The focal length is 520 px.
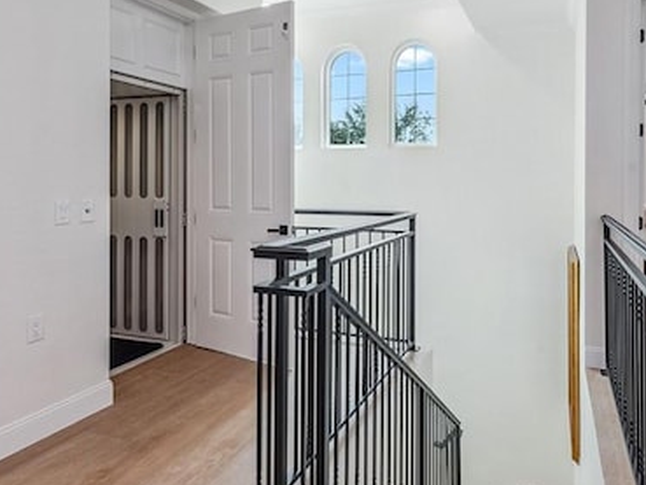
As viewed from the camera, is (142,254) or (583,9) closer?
(583,9)

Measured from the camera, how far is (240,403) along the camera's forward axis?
3.03m

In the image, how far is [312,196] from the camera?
617 cm

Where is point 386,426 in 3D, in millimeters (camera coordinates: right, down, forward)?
(390, 1080, 3190)

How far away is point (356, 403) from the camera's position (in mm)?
2610

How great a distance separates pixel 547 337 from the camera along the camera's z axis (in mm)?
5219

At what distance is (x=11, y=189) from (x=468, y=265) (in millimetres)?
4236

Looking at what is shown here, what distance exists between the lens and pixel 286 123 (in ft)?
11.3

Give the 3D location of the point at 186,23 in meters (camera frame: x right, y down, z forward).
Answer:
(-0.97, -1.58, 3.74)

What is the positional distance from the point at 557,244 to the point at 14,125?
4668 mm

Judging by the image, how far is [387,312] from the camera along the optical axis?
367 centimetres

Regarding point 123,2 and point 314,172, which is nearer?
point 123,2

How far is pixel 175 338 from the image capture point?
13.4ft

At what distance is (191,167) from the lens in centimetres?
388

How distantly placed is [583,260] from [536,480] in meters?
3.18

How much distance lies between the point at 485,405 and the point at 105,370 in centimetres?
389

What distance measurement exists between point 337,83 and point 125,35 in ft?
10.1

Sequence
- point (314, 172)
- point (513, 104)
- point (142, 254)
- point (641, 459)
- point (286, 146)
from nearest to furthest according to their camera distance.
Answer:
1. point (641, 459)
2. point (286, 146)
3. point (142, 254)
4. point (513, 104)
5. point (314, 172)

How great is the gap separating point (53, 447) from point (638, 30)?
3.77 meters

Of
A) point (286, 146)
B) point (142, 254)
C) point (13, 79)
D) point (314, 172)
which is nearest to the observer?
point (13, 79)

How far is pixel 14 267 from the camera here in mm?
2511

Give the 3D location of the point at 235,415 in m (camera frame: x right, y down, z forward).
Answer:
(-0.44, 0.89, 2.88)

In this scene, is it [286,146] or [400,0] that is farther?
[400,0]
